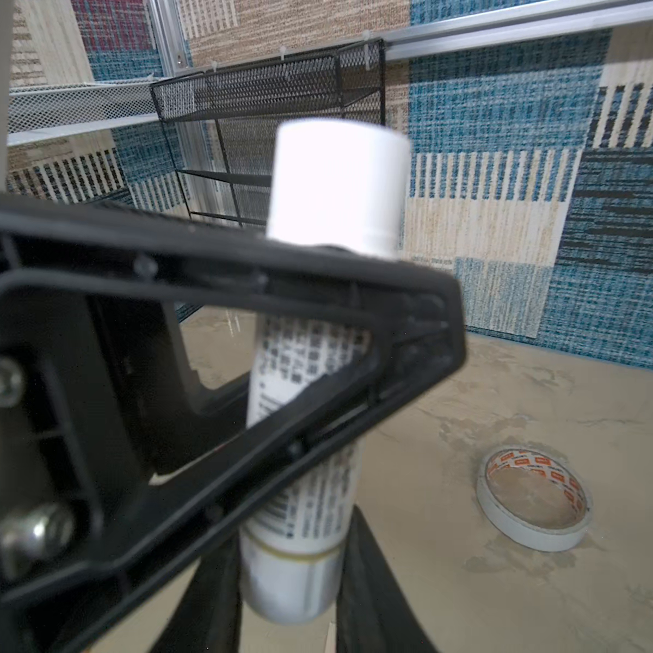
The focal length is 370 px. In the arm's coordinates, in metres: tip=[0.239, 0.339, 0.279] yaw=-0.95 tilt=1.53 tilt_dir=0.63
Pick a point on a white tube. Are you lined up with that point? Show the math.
White tube: at (294, 525)
Going straight down, the gripper lands at: (286, 532)
Gap right in the picture ~ 0.005 m
Gap up in the picture ~ -0.013 m
Picture right, in the arm's axes = (cos(yaw), sin(yaw)) = (cos(-0.95), sin(-0.95)) = (0.582, -0.813)
Picture up, in the arm's axes = (-sin(yaw), cos(yaw)) = (0.813, 0.582)
Move = gap right * picture right + gap up * picture up = 0.005 * (0.582, -0.813) + (-0.013) * (0.813, 0.582) = (-0.008, -0.012) m
New position = tip + move = (0.239, 0.339) + (-0.008, -0.012) = (0.231, 0.327) m
Length of the move = sqrt((-0.008)**2 + (-0.012)**2) = 0.014 m
Lined up (within 0.02 m)? 0.014 < 0.02, so yes
